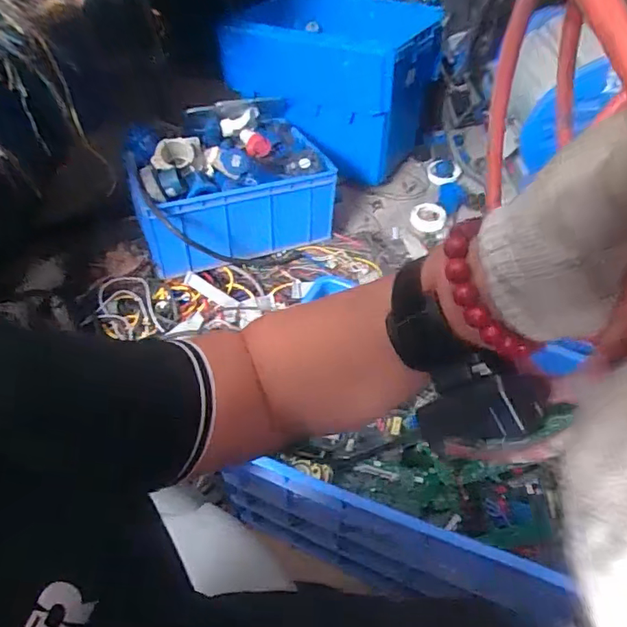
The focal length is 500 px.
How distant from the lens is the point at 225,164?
1.233 m

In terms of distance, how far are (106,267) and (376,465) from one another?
969 millimetres

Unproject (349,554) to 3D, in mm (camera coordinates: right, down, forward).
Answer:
(63, 423, 881)

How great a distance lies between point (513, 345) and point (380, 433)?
2.450 feet

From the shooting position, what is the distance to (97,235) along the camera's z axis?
1333 millimetres

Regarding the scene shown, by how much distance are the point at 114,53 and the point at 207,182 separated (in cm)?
35.6

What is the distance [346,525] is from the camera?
2.637 ft

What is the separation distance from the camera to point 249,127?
144.0 centimetres

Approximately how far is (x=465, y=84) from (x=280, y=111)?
55.2cm

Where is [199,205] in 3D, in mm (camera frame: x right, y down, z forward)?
(-281, -268, 1244)

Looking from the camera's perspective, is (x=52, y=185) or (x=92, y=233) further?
(x=92, y=233)

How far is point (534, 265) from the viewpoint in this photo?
0.203 m

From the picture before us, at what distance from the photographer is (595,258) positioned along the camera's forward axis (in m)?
0.184

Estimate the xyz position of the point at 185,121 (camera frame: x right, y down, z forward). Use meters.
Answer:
(-0.369, -0.553, 1.448)

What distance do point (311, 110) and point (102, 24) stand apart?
59.2cm

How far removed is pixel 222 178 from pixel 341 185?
1.735ft

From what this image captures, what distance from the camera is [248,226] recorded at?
1.371 meters

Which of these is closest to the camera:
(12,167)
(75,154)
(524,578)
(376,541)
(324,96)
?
(524,578)

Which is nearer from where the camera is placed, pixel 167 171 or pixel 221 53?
pixel 167 171

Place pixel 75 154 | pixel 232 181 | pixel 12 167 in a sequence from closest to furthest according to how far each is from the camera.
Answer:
1. pixel 12 167
2. pixel 75 154
3. pixel 232 181

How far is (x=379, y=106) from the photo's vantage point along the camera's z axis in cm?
141.2

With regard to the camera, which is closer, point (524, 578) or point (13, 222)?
point (524, 578)

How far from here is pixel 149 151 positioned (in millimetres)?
1383
